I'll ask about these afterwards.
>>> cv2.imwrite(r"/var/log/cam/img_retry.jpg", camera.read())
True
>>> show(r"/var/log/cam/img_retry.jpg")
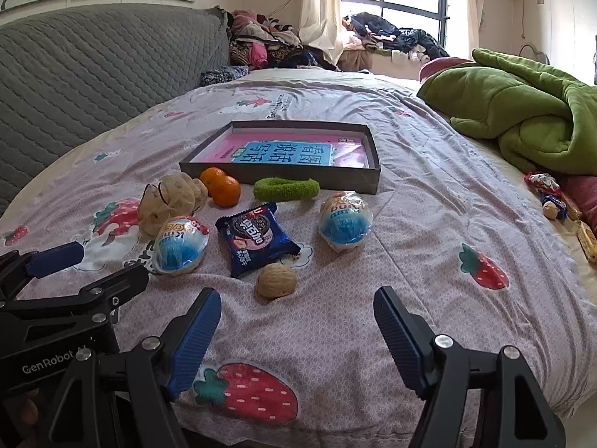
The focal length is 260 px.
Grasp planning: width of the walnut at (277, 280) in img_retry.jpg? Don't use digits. Three centimetres.
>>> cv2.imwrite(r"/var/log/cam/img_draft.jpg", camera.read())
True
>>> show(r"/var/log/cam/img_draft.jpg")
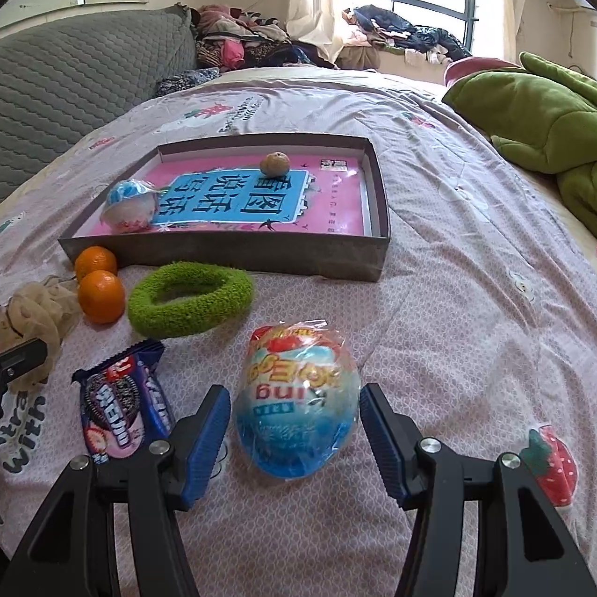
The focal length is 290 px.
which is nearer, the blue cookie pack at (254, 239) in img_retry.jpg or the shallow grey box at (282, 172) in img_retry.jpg The blue cookie pack.
